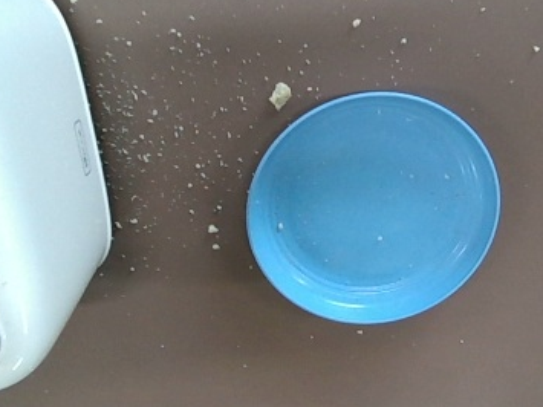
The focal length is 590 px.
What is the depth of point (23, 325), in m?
0.319
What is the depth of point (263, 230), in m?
0.467
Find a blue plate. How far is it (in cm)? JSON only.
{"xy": [375, 193], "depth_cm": 47.2}
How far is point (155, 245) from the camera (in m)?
0.481
